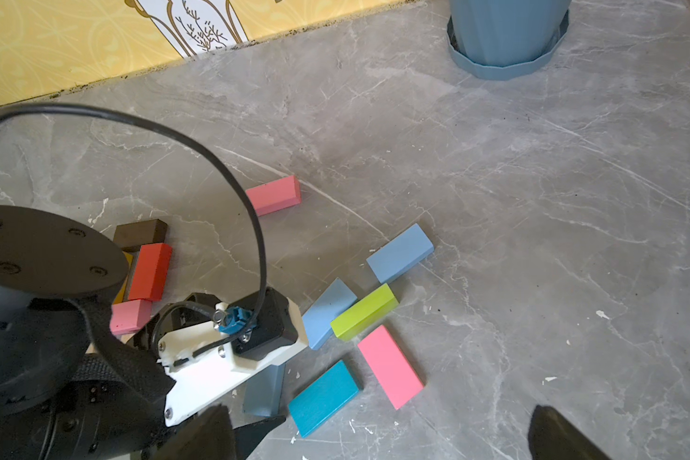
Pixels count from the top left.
Looking at the image, is the red block at (149, 277) situated on the gripper's left or right?
Left.
Looking at this frame, should the TCP go left to align with the dark brown block at (136, 234)? True or false?
True.
how far do the fingers have to go forward to get to the dark brown block at (136, 234)
No need to be exact.
Roughly 0.27 metres.
Quick sanity check: is the green block at (380, 301) closer than 0.3 metres to the end effector tips? True or false?
True.
In order to align with the pink block at (390, 365), should the arm translate left or right?
Right.
How far should I advance the hand so its fingertips are level with the pink block at (390, 365)? No need to be exact.
Roughly 0.14 metres.
